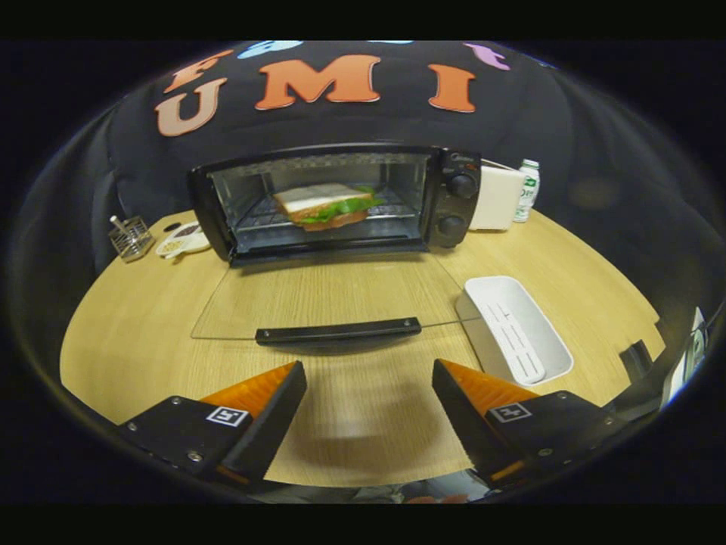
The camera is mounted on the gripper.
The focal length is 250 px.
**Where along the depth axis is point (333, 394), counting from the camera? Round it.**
19cm.

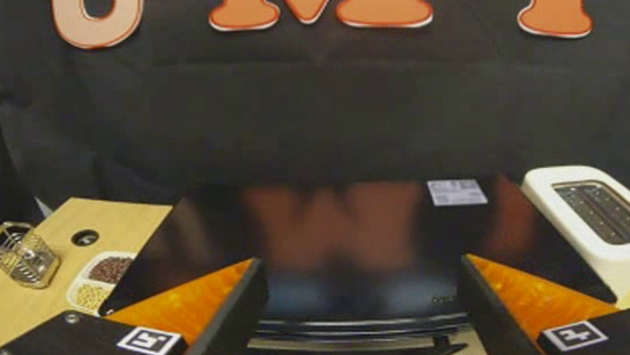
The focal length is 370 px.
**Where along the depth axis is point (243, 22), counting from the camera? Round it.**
65cm.

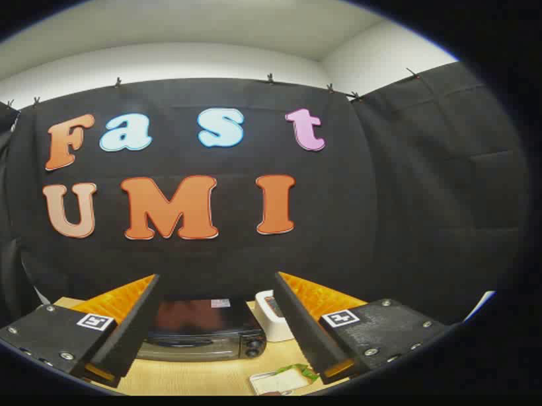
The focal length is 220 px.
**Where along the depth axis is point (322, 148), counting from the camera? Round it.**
113cm.

